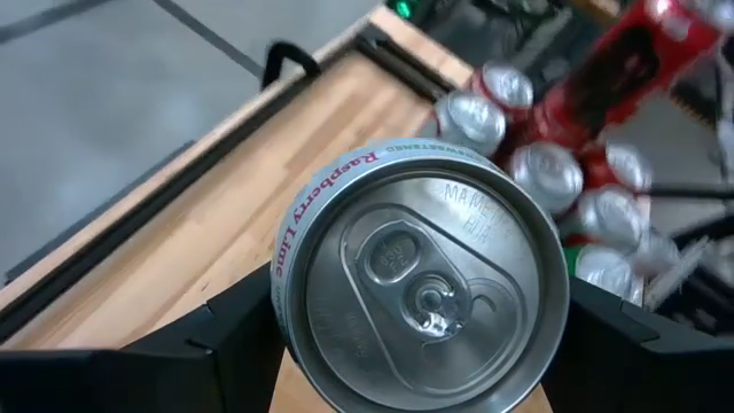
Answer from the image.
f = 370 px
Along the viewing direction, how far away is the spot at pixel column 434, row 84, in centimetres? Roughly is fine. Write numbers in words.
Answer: Seventy-five centimetres
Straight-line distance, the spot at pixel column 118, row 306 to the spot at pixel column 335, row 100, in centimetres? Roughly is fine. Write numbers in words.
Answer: Forty-five centimetres
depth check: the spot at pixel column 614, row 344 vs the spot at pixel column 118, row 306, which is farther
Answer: The spot at pixel column 118, row 306
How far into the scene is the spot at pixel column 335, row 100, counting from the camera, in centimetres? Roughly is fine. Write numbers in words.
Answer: Sixty-six centimetres
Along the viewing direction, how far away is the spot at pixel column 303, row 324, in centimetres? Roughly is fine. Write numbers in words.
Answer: Eight centimetres
